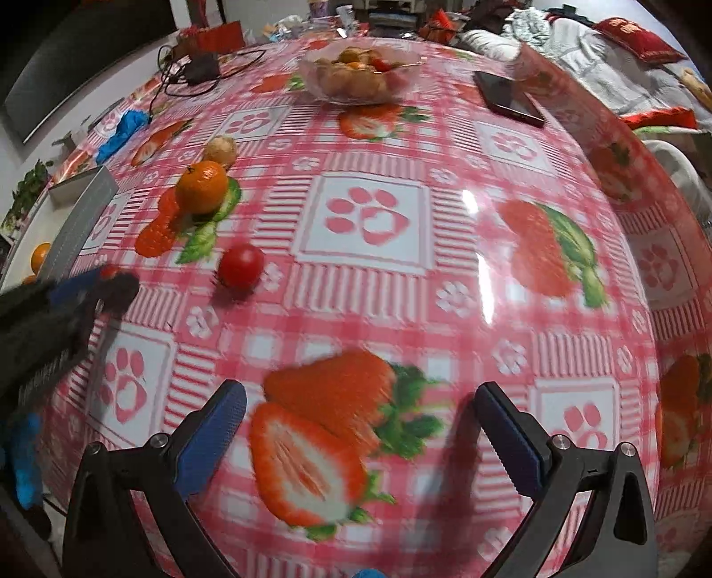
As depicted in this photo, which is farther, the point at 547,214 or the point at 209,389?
the point at 547,214

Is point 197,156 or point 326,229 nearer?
point 326,229

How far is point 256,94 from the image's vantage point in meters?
0.241

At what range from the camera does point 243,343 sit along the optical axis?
120 millimetres

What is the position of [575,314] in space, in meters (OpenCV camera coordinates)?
(0.128, 0.006, 0.125)

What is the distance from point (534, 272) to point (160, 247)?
237 mm

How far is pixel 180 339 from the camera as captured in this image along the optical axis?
0.396ft

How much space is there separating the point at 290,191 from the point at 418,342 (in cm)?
11.9

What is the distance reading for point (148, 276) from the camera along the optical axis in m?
0.137

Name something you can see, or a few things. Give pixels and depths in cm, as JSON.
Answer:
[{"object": "orange", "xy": [201, 187], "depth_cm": 13.5}, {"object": "loose tomato", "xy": [241, 265], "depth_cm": 11.8}]

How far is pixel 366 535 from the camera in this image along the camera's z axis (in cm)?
8.5

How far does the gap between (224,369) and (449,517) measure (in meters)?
0.122

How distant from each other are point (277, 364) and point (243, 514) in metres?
0.074

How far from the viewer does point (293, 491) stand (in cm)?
9.3

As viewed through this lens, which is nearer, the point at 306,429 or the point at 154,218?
the point at 306,429

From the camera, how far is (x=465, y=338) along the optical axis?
12.2 centimetres

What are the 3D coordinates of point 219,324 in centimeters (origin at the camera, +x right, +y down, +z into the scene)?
(-6.9, 1.0, 12.4)

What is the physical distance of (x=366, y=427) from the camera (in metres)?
0.106
